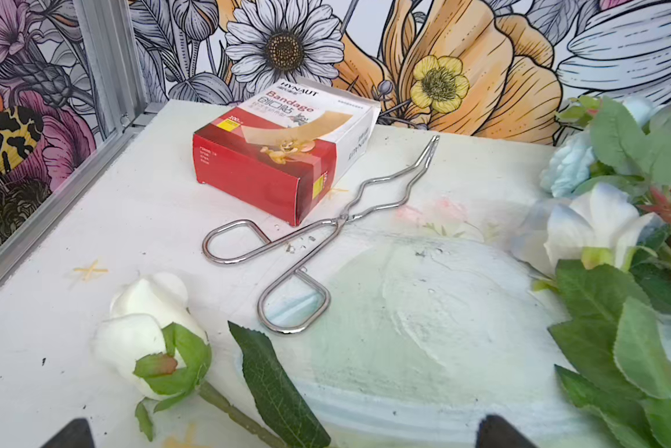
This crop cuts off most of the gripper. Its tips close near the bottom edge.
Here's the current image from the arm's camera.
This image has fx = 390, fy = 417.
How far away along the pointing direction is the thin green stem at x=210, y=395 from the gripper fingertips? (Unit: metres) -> The approach-axis offset between the TCP and the thin green stem at x=210, y=395 is 0.082 metres.
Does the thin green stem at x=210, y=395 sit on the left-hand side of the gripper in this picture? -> Yes
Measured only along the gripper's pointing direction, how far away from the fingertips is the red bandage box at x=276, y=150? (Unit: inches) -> Projected onto the approach axis, the distance from the fingertips to the red bandage box at x=276, y=150 comes to 8.6 inches.
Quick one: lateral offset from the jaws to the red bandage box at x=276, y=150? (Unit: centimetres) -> The lateral shift required before the jaws line up with the red bandage box at x=276, y=150 is 1.0 centimetres to the left.
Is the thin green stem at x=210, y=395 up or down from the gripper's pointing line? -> For pointing at the thin green stem at x=210, y=395, the required vertical shift in the gripper's own frame is down.
